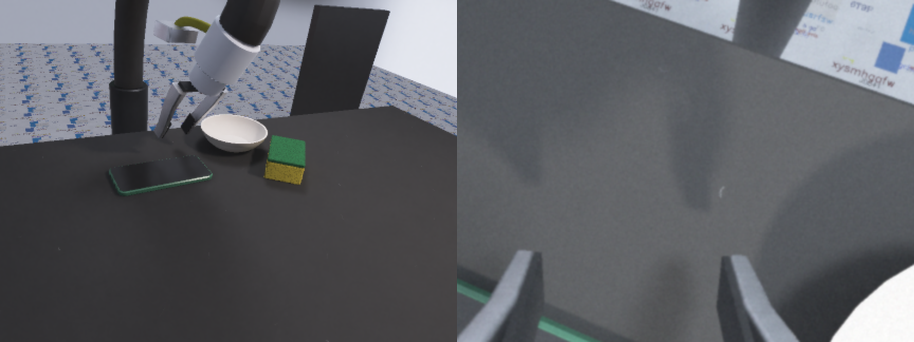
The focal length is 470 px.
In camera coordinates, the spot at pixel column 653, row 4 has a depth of 110.0cm.
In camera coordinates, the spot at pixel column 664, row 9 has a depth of 109.8cm.
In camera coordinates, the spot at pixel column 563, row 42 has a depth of 18.8cm.
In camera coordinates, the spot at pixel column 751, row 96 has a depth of 18.5cm.
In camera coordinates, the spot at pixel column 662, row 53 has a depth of 18.7cm.
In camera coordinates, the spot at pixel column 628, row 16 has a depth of 18.8cm.
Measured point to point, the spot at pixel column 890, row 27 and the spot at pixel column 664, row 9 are 51.0cm apart.
